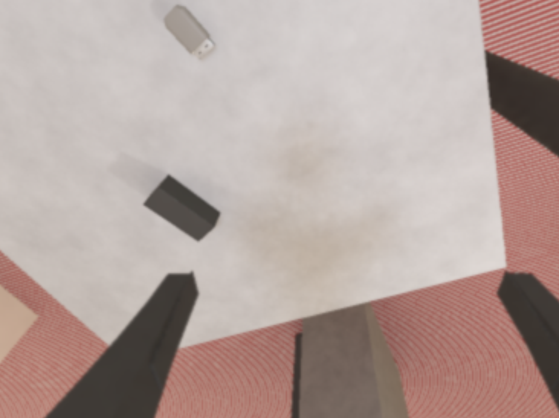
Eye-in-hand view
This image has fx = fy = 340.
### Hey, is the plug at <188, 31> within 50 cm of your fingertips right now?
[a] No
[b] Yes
[b] Yes

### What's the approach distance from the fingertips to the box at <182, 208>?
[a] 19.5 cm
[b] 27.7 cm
[b] 27.7 cm

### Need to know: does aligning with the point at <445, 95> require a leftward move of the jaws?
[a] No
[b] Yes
[a] No

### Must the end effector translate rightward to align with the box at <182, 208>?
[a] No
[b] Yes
[a] No

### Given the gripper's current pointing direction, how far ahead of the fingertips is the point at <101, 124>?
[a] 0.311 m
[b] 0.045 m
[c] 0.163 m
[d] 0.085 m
[a] 0.311 m

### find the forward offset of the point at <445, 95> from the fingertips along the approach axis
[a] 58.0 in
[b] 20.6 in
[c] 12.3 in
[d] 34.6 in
[c] 12.3 in

